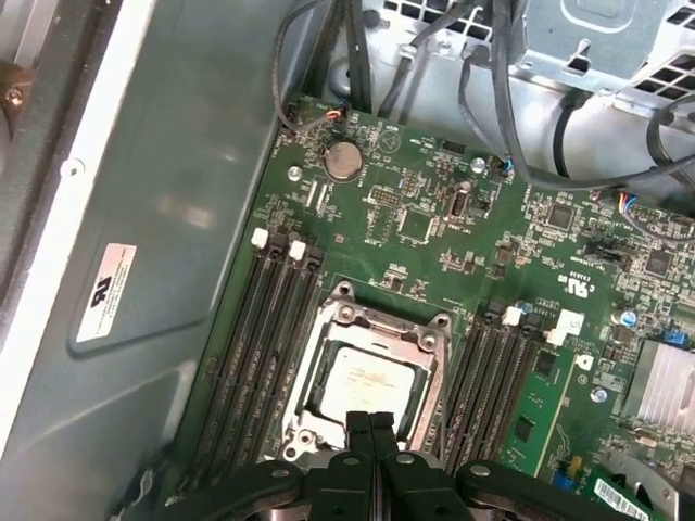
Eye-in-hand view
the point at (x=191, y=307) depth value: 20.2 centimetres
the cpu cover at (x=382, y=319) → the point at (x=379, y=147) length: 9.4 centimetres
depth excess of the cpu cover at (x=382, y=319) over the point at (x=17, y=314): 14.0 centimetres
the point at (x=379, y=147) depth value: 23.8 centimetres
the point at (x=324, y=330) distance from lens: 23.3 centimetres
